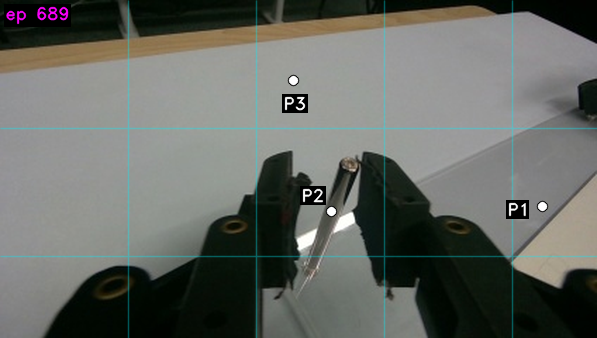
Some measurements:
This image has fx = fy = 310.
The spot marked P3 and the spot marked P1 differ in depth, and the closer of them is the spot marked P1.
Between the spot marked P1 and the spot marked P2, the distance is 6.6 inches.
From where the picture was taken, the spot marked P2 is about 4.1 inches away.
